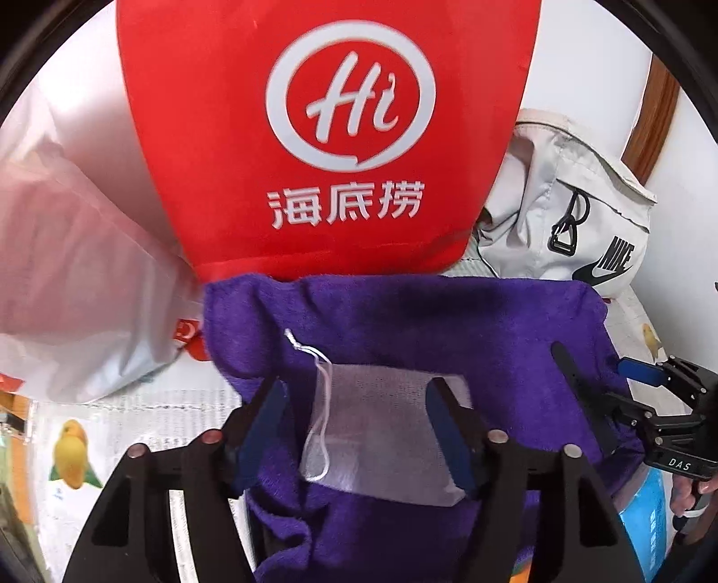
camera range to the spot at [558, 152]	157 millimetres.
the spot at [379, 230] depth value	182 millimetres.
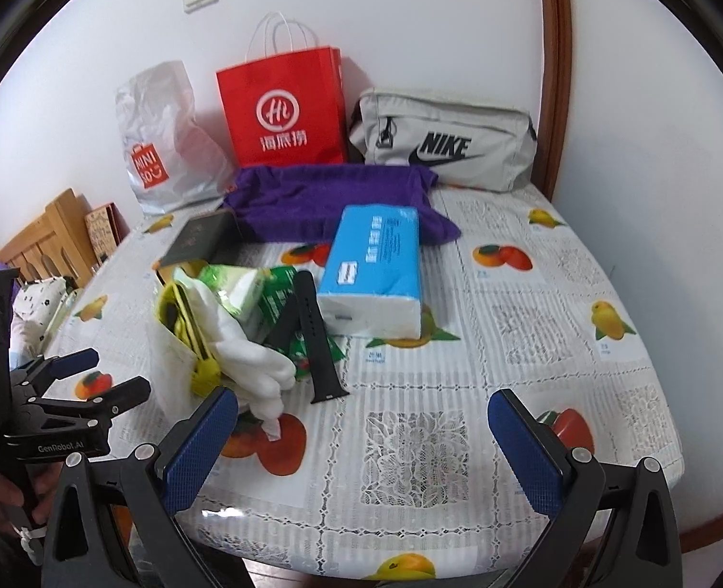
camera range to the spot at [539, 290]	307 millimetres.
the spot at [257, 233] depth value	400 millimetres.
